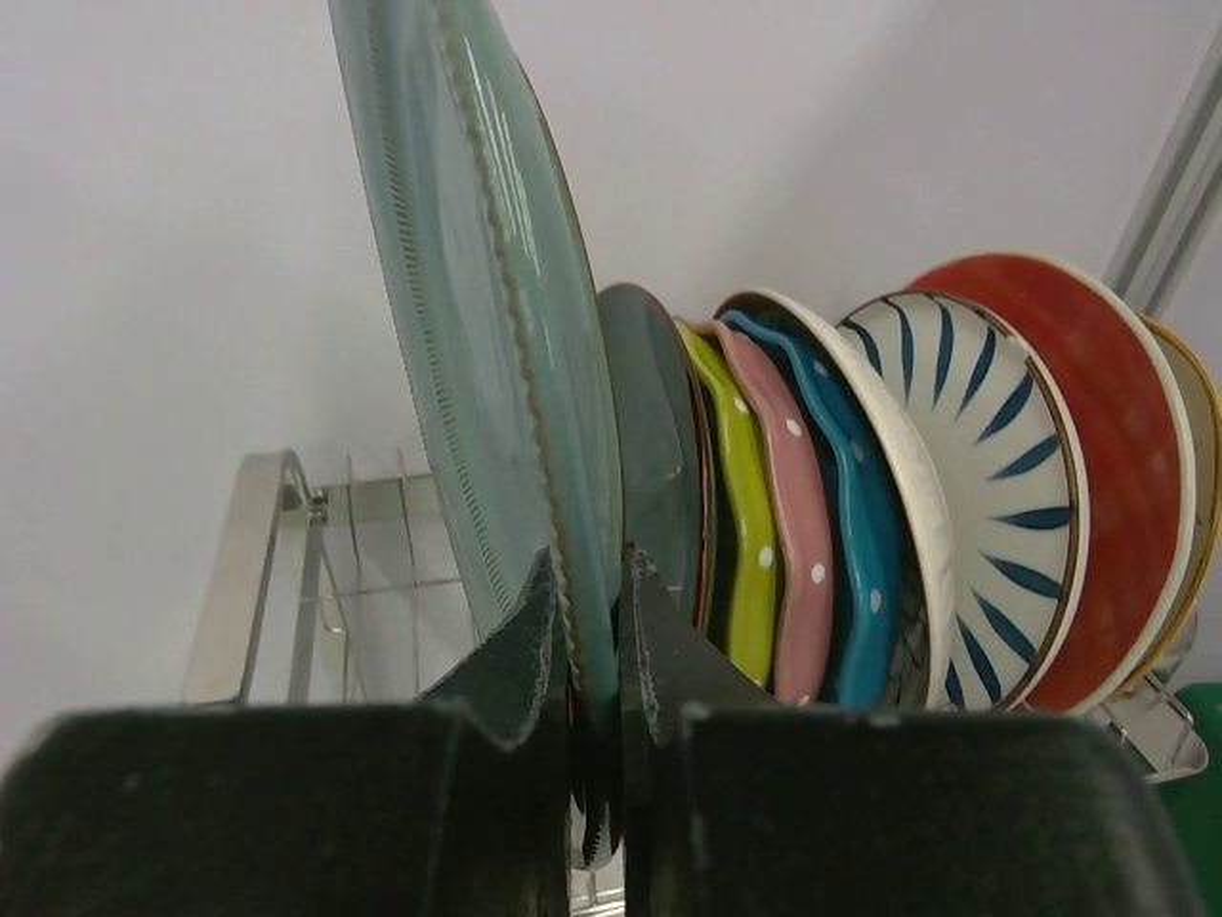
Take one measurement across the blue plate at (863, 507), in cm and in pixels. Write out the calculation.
Real size ≈ 13.2 cm
Edges: (788, 335), (885, 690)
Apparent size = √((885 − 788)² + (690 − 335)²) = 368 px
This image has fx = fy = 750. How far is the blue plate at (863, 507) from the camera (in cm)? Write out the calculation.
Distance from the camera = focal length × real size ÷ apparent size = 750 × 13.2 ÷ 368 = 26.9 cm
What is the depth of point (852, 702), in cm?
25.7
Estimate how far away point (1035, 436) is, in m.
0.276
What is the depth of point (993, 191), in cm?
42.7
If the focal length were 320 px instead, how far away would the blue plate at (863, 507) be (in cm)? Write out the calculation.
Distance from the camera = focal length × real size ÷ apparent size = 320 × 13.2 ÷ 368 = 11.5 cm
